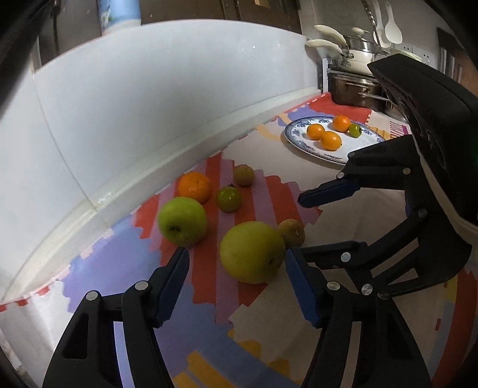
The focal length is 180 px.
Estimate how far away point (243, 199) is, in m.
0.22
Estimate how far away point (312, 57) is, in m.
0.43
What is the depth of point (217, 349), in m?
0.11
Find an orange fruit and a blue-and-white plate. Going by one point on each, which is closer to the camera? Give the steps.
Orange fruit: pixel (193, 185), depth: about 20.8 cm
Blue-and-white plate: pixel (296, 131), depth: about 32.7 cm
Depths: 20.8 < 32.7
Answer: orange fruit
